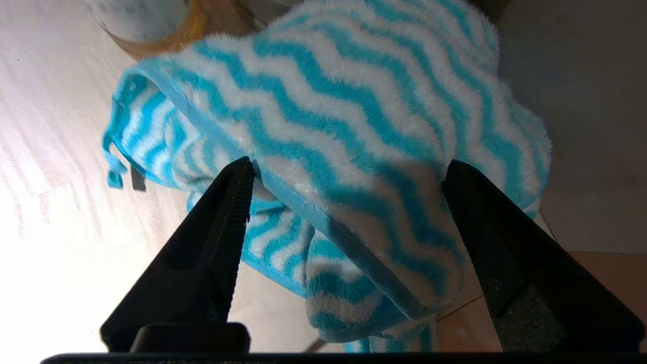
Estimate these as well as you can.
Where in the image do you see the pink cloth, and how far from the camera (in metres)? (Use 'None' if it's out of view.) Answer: None
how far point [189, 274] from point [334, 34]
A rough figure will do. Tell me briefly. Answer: Looks like 0.11 m.
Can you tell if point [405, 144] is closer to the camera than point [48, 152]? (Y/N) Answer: Y
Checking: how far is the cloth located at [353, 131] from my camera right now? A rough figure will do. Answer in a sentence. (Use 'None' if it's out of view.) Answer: It's roughly 0.12 m from the lens.
